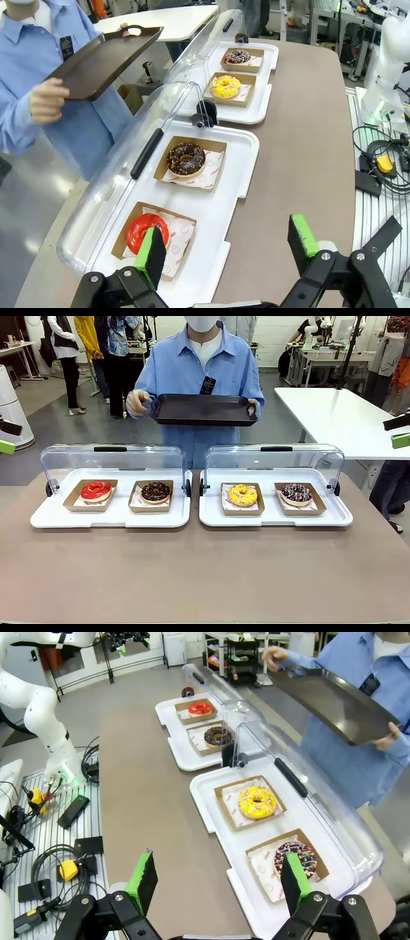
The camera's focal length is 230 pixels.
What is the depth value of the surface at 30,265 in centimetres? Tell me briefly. Depth: 127.7 centimeters.
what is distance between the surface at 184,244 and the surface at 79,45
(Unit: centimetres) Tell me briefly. My estimate is 57.3 centimeters.
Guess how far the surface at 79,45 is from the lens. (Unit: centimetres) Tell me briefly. 52.2 centimeters or so.
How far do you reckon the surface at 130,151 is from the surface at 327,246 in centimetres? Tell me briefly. Close to 32.8 centimeters.
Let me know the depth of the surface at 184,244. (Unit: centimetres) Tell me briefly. Its depth is about 44.2 centimeters.
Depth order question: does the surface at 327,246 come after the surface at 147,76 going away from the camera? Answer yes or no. no
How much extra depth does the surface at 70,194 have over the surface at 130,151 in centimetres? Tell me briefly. Roughly 124.9 centimeters farther from the camera.
